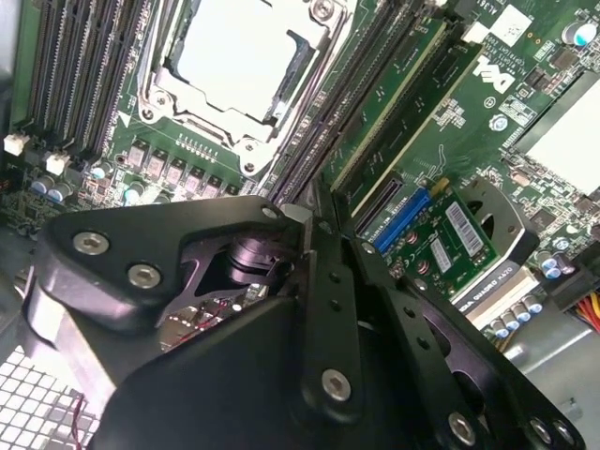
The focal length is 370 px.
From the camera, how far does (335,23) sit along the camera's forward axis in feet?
0.51

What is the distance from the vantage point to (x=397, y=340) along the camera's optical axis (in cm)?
8.4

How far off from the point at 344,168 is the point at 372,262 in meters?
0.07

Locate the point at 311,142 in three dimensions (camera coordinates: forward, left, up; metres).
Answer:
(0.186, -0.007, 0.040)

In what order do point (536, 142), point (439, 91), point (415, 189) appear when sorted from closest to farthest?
point (439, 91), point (536, 142), point (415, 189)

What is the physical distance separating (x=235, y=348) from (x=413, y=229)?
14.2cm

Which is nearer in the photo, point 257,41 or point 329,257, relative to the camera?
point 329,257

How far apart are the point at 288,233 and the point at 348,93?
0.276ft

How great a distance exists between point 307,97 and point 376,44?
1.45 inches

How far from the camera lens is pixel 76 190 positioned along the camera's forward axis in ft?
0.69

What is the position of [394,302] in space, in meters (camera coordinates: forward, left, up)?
(0.098, -0.025, -0.021)

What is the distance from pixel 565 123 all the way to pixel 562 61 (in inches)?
1.03

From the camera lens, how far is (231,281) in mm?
115

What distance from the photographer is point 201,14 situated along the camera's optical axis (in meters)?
0.15

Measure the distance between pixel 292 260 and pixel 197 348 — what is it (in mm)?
54

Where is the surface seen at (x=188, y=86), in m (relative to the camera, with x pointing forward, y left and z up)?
(0.168, 0.050, 0.062)

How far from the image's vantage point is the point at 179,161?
195mm

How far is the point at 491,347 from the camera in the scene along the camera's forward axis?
0.10 metres

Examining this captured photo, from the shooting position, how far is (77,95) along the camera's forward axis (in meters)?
0.18

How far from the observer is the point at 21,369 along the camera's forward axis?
0.600 feet

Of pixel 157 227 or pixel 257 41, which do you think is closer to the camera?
pixel 157 227

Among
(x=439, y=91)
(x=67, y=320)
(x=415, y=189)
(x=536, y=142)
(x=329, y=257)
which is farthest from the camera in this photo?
(x=415, y=189)

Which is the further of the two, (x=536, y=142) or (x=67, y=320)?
(x=536, y=142)
